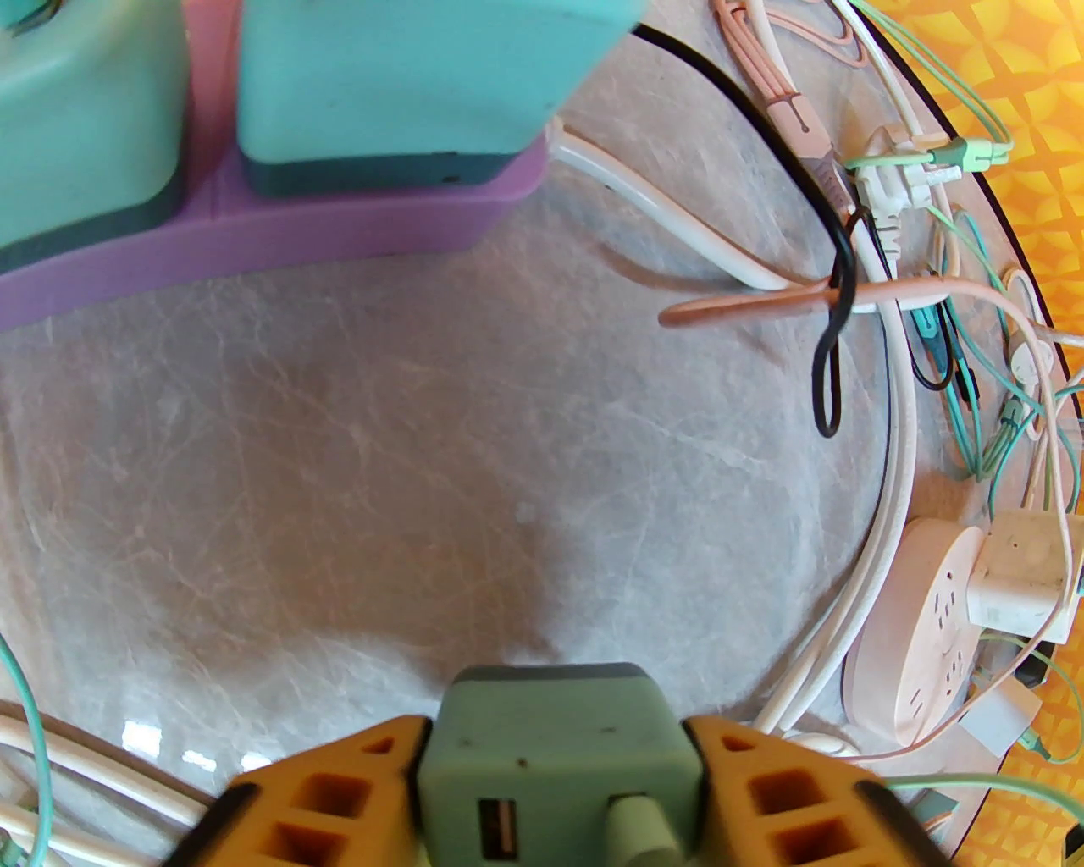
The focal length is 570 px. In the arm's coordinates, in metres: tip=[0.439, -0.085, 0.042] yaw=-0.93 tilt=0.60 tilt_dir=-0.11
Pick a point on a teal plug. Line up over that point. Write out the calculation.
Teal plug: at (550, 753)
Where the gripper would land: (512, 714)
Error right in the image ≈ -0.005 m (measured parallel to the ground, though from here the point appears right of the landing spot)
Error up in the image ≈ 0.006 m (measured parallel to the ground, though from here the point appears below the landing spot)
Image right, in the arm's axes = (cos(yaw), sin(yaw)) = (cos(-0.93), sin(-0.93)) = (0.598, -0.802)
Image up, in the arm's axes = (-sin(yaw), cos(yaw)) = (0.802, 0.598)
Move = error right × image right + error up × image up = -0.005 × (0.598, -0.802) + 0.006 × (0.802, 0.598) = (0.002, 0.008) m
Target = tip + move = (0.439, -0.085) + (0.002, 0.008) = (0.441, -0.077) m
Distance to move = √(0.002² + 0.008²) = 0.008 m
Already lined up (within 0.02 m)? 0.008 < 0.02, so yes
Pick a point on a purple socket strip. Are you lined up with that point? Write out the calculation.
Purple socket strip: at (253, 228)
Where the gripper would land: (512, 714)
Error right in the image ≈ -0.042 m
Error up in the image ≈ 0.080 m
Image right, in the arm's axes = (cos(yaw), sin(yaw)) = (cos(-0.93), sin(-0.93)) = (0.598, -0.802)
Image up, in the arm's axes = (-sin(yaw), cos(yaw)) = (0.802, 0.598)
Move = error right × image right + error up × image up = -0.042 × (0.598, -0.802) + 0.080 × (0.802, 0.598) = (0.039, 0.082) m
Target = tip + move = (0.439, -0.085) + (0.039, 0.082) = (0.478, -0.003) m
Distance to move = √(0.039² + 0.082²) = 0.091 m
Lined up (within 0.02 m)? 0.091 ≥ 0.02, so no
